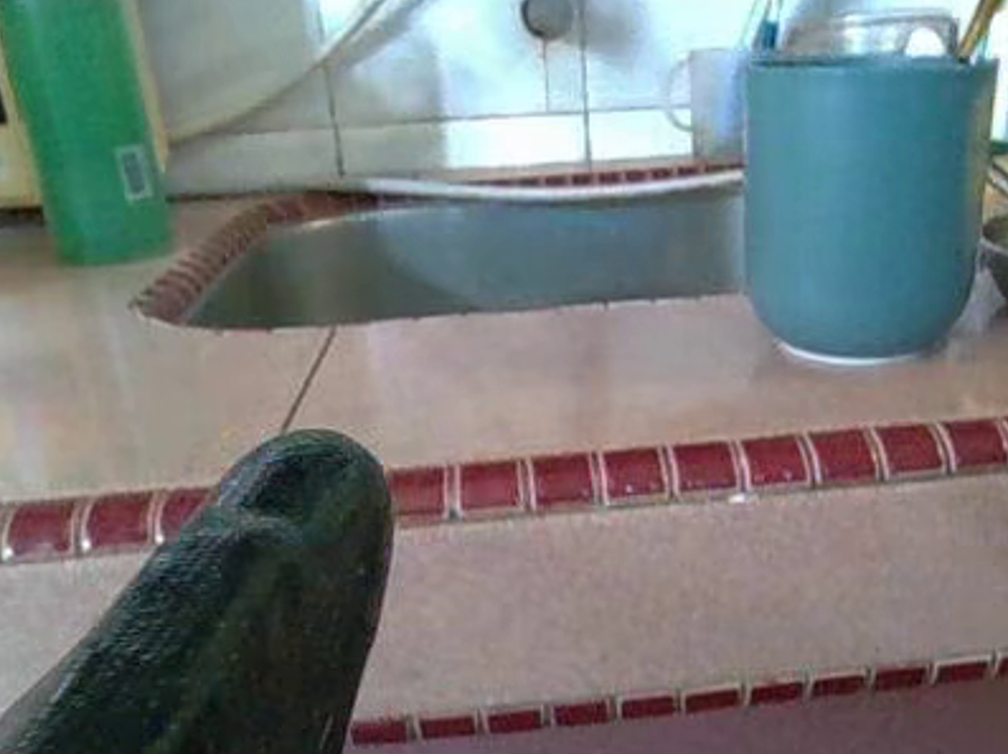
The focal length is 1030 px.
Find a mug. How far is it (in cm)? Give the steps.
Location: (867, 145)
Edge pixels: (744, 206), (980, 212)
Apparent span = sqrt((980 - 744)^2 + (212 - 206)^2) = 236 px
Physical span ≈ 7.7 cm
Depth = focal length * physical span / apparent span = 1030 * 7.7 / 236 = 33.6 cm
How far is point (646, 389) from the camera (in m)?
0.34
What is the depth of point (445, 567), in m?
0.28
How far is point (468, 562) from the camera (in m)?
0.28
